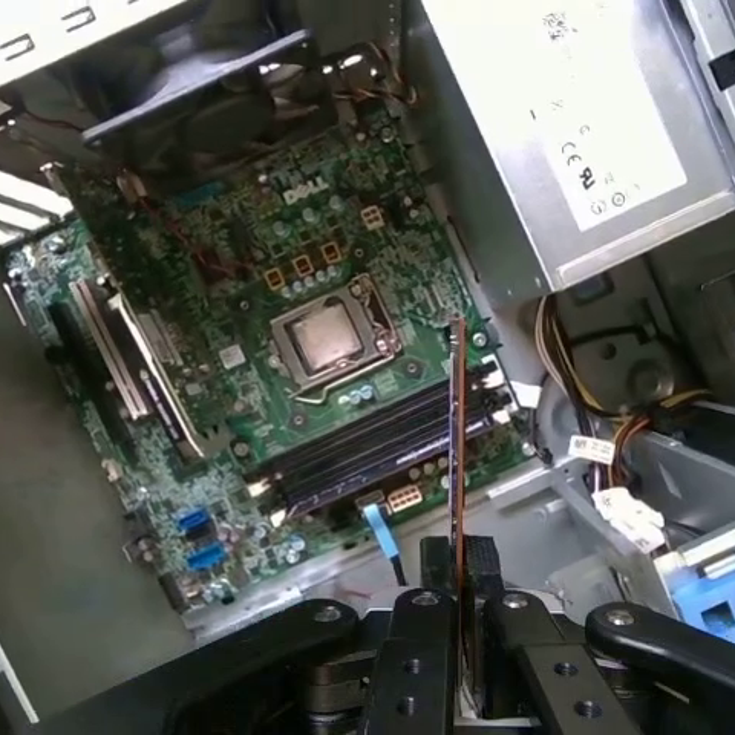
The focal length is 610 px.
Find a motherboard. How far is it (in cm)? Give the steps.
Pixel: (242, 336)
Endpoints: (79, 414), (451, 247)
Span in pixels = √((451 - 79)² + (414 - 247)²) = 408 px
True span ≈ 24.4 cm
Distance from the camera = focal length · true span / span in pixels = 610 · 24.4 / 408 = 36.5 cm
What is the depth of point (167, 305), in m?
0.331
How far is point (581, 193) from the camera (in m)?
0.217
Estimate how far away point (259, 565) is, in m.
0.369
